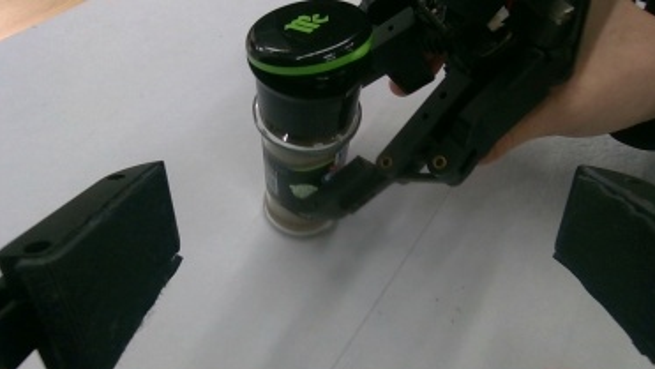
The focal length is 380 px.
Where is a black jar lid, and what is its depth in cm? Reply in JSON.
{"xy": [309, 39], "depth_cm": 11.8}
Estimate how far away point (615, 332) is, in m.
0.198
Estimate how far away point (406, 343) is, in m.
0.183
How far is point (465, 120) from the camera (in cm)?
13.7
